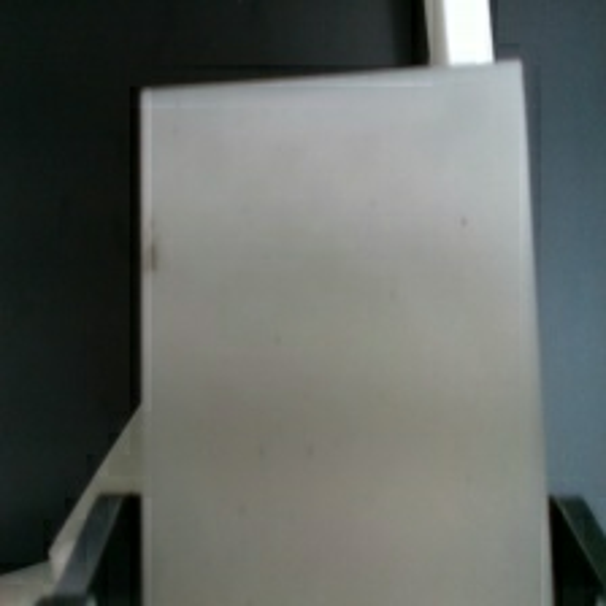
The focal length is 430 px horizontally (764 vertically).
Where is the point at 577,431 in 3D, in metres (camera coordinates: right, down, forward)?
(0.154, 0.043, 0.244)

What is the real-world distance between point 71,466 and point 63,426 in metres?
0.01

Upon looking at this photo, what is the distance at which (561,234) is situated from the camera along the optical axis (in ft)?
0.77

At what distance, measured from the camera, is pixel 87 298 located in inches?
9.52

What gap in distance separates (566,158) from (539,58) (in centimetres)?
3.4

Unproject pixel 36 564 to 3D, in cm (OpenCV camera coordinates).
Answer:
(-16.0, 8.9, 25.3)

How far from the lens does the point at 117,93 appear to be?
0.23 metres

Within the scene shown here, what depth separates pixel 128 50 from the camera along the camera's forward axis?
22.7cm

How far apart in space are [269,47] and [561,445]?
0.676ft

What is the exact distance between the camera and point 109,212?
0.775 feet

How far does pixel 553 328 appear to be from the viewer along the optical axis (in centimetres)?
23.8

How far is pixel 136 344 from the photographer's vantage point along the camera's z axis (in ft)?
0.80

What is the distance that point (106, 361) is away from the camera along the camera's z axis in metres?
0.25

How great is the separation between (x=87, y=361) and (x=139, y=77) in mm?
95

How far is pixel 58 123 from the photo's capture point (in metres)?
0.23

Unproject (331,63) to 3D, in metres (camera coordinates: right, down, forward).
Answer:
(0.013, -0.070, 0.226)

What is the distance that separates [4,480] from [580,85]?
34.8cm

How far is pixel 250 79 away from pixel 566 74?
166 millimetres
